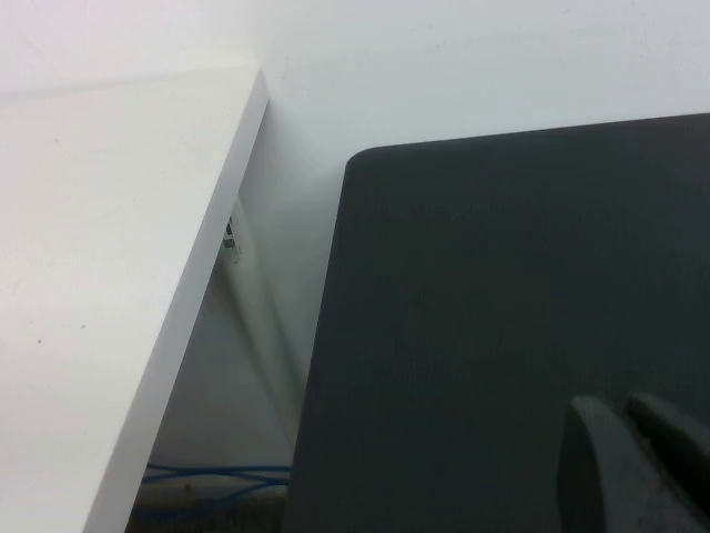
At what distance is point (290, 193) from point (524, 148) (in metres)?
0.23

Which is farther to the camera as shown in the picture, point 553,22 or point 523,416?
point 553,22

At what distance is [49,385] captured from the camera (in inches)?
13.95

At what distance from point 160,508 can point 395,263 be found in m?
0.79

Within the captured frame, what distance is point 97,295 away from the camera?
0.40m

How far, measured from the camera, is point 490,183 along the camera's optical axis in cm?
57.5

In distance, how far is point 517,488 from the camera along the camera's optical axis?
0.36 metres

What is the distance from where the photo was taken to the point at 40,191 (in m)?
0.50

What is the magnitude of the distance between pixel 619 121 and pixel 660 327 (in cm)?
26.7

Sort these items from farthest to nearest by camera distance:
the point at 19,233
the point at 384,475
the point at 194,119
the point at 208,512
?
the point at 208,512 → the point at 194,119 → the point at 19,233 → the point at 384,475

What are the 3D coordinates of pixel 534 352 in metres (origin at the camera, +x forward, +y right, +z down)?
(0.426, 0.111, 0.050)

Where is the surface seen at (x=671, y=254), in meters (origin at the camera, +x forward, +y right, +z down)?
(0.476, 0.220, -0.013)

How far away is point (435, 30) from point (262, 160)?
0.20m

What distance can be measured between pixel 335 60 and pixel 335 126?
6.3cm

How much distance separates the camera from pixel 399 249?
523 mm

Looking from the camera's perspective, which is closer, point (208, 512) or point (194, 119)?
point (194, 119)

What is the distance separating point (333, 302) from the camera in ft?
1.60

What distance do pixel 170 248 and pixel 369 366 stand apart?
0.482 feet

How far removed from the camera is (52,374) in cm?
36.0

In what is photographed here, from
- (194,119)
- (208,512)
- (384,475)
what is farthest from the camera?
(208,512)

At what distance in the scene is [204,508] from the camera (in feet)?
3.60

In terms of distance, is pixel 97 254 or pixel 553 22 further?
pixel 553 22

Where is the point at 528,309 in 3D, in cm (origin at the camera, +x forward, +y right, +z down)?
(45.5, 11.5, 2.4)
